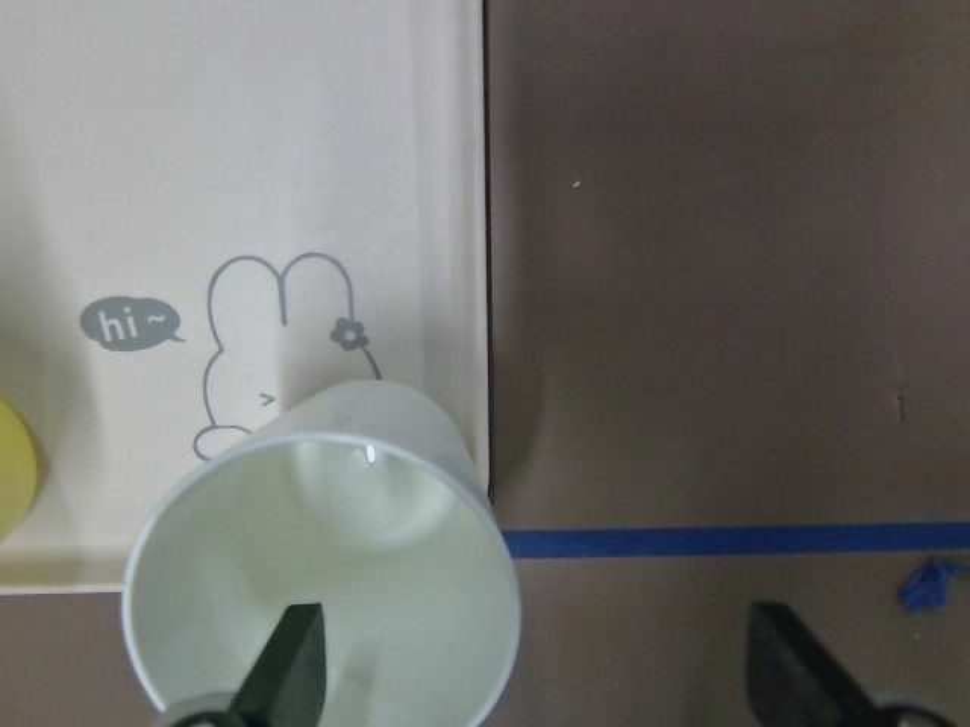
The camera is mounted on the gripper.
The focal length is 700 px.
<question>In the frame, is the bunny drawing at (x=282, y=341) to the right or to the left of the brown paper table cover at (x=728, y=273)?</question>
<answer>left</answer>
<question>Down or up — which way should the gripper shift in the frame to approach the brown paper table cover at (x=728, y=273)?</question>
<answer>up</answer>
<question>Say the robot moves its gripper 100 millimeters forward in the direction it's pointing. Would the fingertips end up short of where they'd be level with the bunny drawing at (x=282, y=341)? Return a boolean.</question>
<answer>false</answer>
